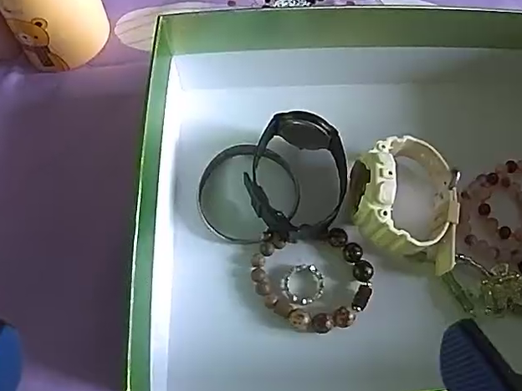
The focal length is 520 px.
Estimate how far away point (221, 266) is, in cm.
28.3
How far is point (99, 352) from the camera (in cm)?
26.6
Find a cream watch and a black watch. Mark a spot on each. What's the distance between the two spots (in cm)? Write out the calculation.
Cream watch: at (376, 202), depth ≈ 25.5 cm
Black watch: at (305, 131), depth ≈ 29.2 cm
Offset in the image plane ≈ 5.0 cm
Depth offset = 29.2 - 25.5 = 3.7 cm
Straight-line distance = √(offset in the image plane² + depth offset²) = √(5.0² + 3.7²) = 6.2 cm
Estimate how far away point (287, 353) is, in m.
0.26
